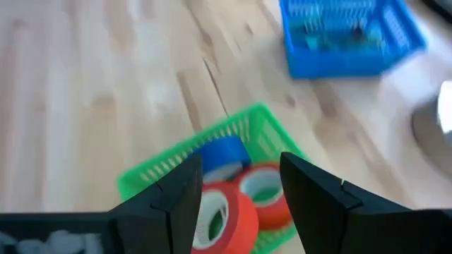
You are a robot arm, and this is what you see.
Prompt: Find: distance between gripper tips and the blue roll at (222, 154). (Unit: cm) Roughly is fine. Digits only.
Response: 9

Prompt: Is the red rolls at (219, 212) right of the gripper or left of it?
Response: left

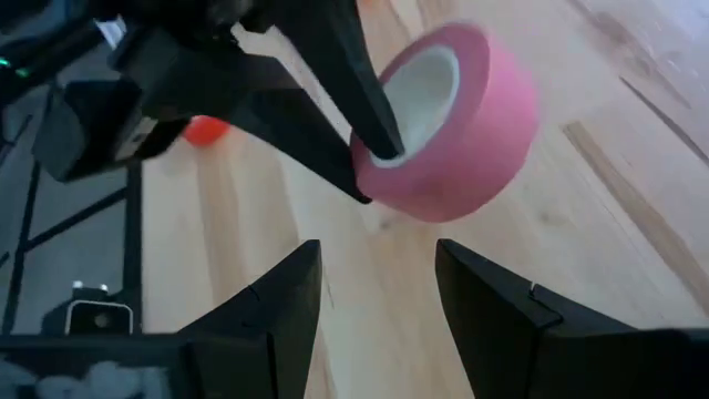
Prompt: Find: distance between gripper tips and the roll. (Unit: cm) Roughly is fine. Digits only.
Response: 4

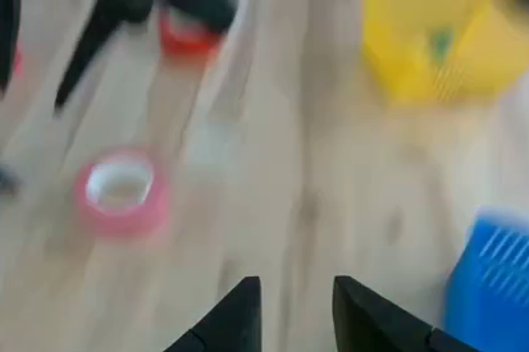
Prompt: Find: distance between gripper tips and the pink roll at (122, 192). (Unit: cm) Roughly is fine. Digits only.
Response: 23

